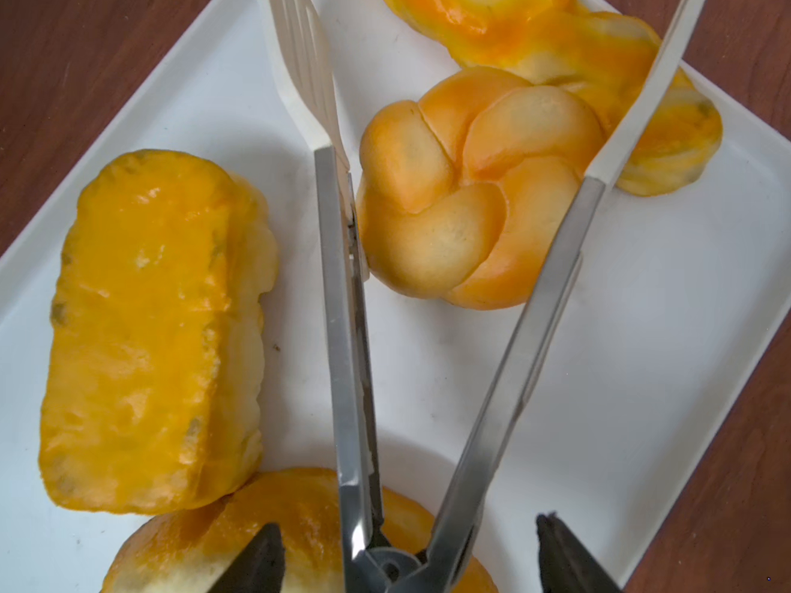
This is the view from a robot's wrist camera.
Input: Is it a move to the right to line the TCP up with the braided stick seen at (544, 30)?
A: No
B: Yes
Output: B
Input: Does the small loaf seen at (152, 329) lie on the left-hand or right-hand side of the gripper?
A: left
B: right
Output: A
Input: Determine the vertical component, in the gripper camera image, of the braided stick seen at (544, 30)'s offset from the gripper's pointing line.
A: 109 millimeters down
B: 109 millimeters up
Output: B
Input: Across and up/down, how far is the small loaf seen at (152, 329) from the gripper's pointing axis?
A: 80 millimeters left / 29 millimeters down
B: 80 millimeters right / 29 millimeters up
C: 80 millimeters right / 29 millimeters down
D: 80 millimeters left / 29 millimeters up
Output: D
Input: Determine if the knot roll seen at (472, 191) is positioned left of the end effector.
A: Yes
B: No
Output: B
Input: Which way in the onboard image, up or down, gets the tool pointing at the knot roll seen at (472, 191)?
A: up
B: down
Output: A
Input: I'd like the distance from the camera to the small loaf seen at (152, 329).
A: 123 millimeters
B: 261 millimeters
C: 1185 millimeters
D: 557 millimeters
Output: A
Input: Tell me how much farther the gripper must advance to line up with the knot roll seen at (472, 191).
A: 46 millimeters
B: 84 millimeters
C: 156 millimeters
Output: B
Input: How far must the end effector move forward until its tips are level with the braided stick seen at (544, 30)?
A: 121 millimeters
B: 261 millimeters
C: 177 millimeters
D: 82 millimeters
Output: A
